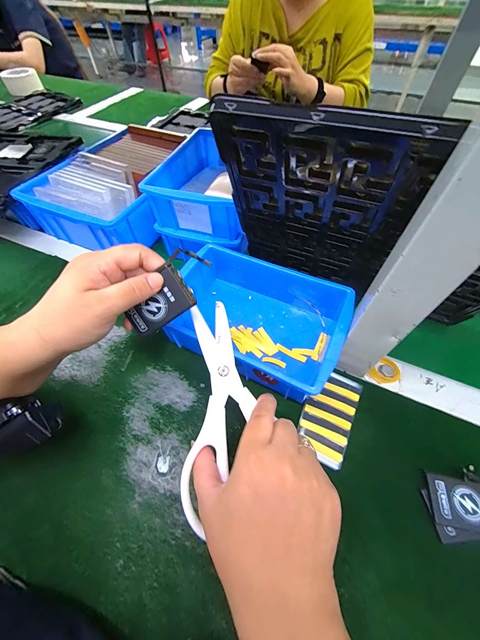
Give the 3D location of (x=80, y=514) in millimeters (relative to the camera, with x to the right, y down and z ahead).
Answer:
(-143, 175, 229)

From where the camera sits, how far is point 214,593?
0.20 metres

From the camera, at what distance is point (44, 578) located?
205 mm

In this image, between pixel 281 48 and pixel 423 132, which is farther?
pixel 281 48

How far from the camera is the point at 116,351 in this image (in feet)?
1.07

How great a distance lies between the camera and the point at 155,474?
24.7 cm

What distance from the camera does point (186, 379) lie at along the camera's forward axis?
0.992 ft

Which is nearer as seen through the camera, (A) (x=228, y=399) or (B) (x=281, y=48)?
(A) (x=228, y=399)

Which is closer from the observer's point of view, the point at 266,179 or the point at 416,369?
the point at 266,179

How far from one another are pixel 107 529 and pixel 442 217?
341mm

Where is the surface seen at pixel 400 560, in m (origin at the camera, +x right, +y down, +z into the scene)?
(0.132, 0.197, 0.209)

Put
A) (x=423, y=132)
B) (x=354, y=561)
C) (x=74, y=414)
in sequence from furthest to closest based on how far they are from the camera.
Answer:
1. (x=74, y=414)
2. (x=354, y=561)
3. (x=423, y=132)

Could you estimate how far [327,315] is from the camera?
0.33 meters

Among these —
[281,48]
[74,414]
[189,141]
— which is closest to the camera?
[74,414]

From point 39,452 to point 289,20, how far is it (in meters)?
1.15

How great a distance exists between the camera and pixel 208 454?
0.20m

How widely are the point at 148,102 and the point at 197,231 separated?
94.7 centimetres

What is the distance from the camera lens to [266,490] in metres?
0.15

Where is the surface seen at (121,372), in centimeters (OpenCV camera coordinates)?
(-14.3, 6.3, 30.9)

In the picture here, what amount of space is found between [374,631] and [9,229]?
732 millimetres

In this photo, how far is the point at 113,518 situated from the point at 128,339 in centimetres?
19.0

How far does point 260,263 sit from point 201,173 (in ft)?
0.78

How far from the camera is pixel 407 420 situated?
27.2cm
